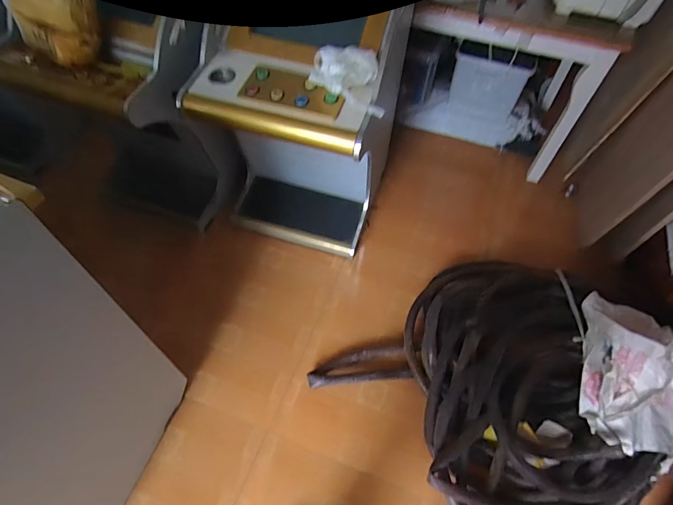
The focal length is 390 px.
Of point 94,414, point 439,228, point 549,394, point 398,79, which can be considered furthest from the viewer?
point 439,228

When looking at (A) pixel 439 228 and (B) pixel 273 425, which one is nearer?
(B) pixel 273 425

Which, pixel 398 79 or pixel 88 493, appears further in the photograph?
pixel 398 79

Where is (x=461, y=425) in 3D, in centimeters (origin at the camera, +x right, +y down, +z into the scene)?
(37.2, 51.5, 116.2)

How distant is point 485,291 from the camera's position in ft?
4.56

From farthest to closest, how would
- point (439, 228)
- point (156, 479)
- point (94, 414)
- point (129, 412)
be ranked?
point (439, 228), point (156, 479), point (129, 412), point (94, 414)

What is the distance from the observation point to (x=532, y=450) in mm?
1124

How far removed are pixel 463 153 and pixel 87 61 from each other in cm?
153.0

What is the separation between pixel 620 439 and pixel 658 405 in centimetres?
14.5

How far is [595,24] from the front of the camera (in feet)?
4.44

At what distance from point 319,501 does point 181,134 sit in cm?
134.0

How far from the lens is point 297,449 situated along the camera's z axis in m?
1.18

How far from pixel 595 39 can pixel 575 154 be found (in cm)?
49.4

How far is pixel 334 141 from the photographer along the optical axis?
3.588 feet

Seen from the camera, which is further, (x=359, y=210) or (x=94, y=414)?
(x=359, y=210)

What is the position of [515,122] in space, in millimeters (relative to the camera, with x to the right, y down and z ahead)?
(849, -617, 1839)

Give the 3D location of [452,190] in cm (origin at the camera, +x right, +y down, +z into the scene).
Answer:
(54.8, -29.3, 183.5)

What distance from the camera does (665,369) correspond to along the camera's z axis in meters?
0.97

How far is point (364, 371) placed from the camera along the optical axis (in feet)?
4.31

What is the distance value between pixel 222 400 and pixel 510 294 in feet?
3.37

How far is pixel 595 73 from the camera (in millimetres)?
1432

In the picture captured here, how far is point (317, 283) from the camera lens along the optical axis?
1537mm

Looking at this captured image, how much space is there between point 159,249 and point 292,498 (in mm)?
1078
